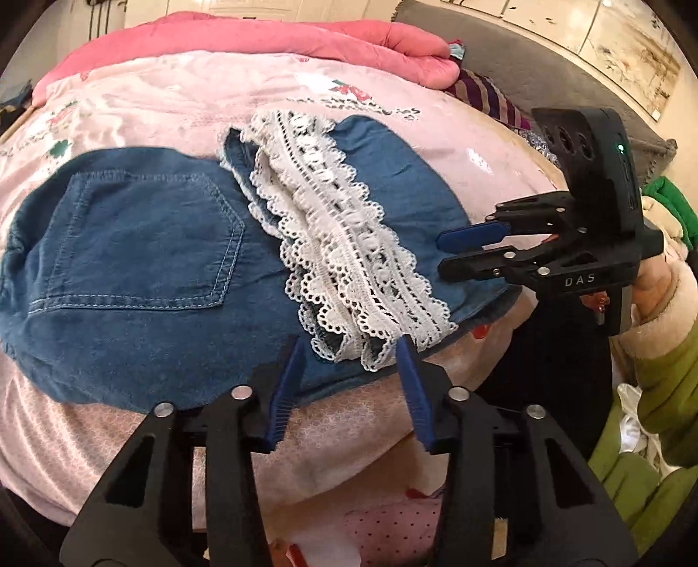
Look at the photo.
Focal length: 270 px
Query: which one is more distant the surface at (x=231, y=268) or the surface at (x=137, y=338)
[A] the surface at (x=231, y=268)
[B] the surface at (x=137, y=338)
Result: A
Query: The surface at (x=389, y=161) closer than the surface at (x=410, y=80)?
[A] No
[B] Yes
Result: B
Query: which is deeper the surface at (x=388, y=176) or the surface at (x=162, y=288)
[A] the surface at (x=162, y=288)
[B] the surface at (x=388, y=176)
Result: B
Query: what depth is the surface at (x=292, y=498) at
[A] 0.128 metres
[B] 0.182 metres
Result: A
